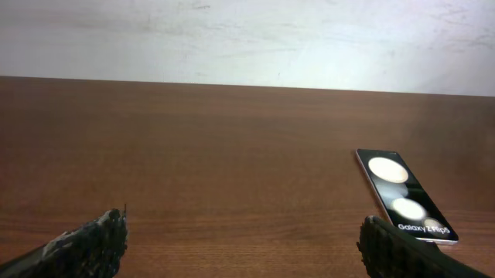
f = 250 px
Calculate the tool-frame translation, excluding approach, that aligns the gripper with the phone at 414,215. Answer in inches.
right by 8 and down by 6
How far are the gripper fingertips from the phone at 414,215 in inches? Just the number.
12
